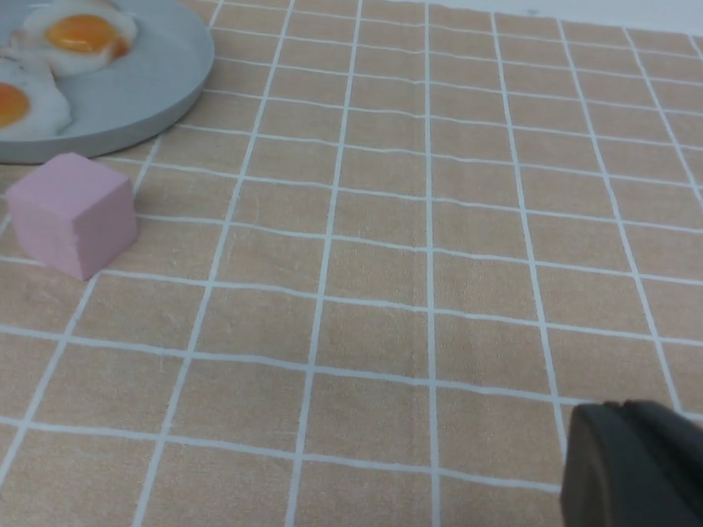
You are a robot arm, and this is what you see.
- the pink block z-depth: 293 mm
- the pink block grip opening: 55 mm
